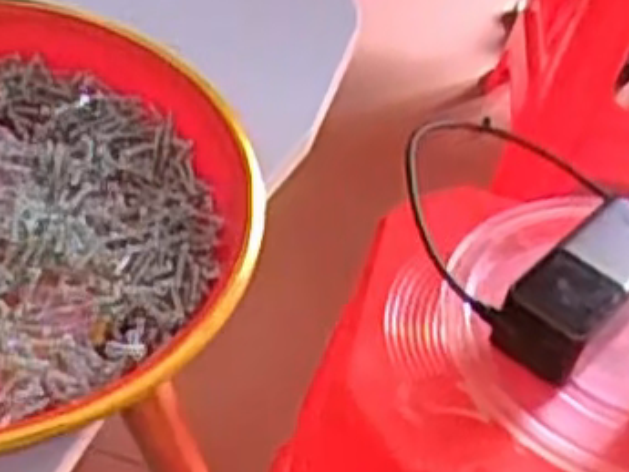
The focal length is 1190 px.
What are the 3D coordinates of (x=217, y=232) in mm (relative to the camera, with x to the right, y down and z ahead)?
(-35, -1, 420)

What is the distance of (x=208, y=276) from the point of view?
403 millimetres

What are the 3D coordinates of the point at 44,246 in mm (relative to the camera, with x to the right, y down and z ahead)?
(-94, 4, 405)

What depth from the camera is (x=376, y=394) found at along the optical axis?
2.278 ft

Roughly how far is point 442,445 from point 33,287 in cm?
34.6

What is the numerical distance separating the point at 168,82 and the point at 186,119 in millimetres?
19

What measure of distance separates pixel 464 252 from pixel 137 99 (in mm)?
361

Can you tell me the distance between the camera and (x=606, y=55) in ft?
4.693

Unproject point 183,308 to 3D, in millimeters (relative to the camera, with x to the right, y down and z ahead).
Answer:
(-44, 24, 394)

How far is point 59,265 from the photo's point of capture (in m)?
0.402

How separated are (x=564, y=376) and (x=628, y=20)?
31.47 inches

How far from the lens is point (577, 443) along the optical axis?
70.2cm

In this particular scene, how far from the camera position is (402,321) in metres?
0.737

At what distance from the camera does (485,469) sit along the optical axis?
677 mm

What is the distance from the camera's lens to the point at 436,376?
0.717 metres

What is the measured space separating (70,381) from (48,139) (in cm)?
11.5

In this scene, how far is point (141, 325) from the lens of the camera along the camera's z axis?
39.0 centimetres
